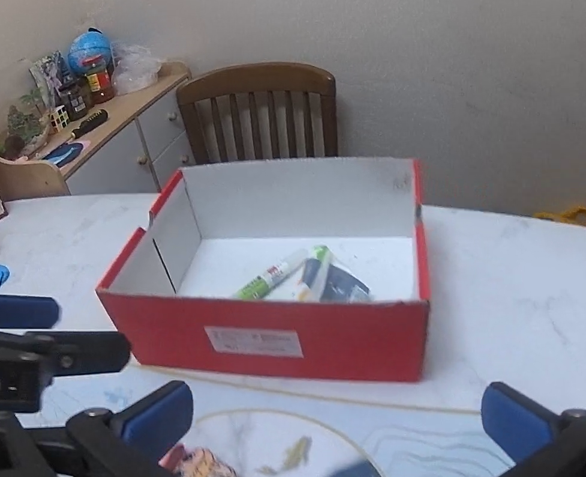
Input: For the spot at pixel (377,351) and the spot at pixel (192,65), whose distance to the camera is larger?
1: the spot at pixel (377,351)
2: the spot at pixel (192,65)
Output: 2
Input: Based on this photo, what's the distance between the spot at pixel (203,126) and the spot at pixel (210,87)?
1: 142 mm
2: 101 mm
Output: 1
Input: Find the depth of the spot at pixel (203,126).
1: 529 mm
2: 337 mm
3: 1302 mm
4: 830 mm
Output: 3
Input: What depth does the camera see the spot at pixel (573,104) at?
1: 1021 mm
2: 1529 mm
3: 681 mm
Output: 1
